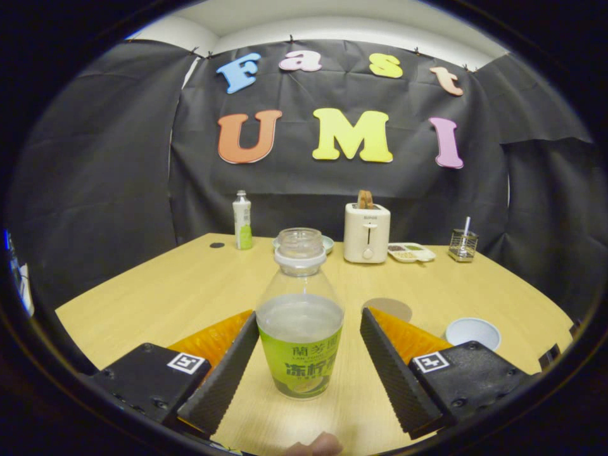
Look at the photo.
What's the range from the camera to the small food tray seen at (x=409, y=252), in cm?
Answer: About 59.8 centimetres.
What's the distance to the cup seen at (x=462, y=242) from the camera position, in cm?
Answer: About 52.9 centimetres.
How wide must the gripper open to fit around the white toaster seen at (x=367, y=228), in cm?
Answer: About 12.3 centimetres.
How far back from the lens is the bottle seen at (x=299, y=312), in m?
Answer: About 0.110 metres.
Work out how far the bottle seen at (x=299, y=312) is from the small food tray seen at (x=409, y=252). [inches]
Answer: About 22.9 inches.
